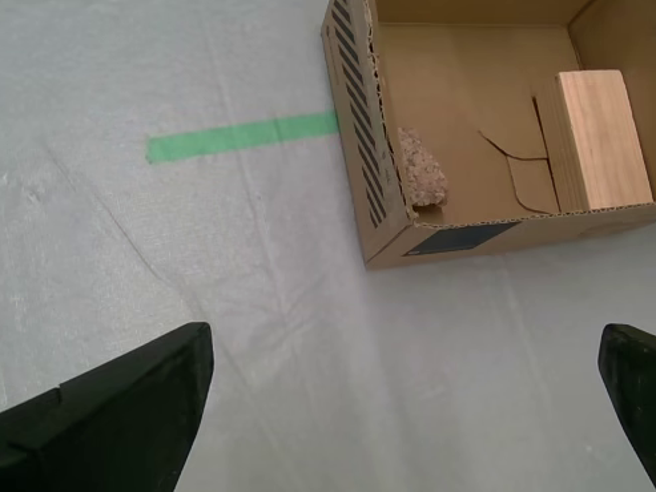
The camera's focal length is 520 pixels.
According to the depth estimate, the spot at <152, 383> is 0.082 metres from the camera.
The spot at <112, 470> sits 0.072 metres from the camera.
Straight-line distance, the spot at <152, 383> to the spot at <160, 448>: 0.012 metres.
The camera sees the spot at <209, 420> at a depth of 0.292 metres.
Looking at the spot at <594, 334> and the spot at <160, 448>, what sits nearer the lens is the spot at <160, 448>.
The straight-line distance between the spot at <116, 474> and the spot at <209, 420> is 0.232 metres.
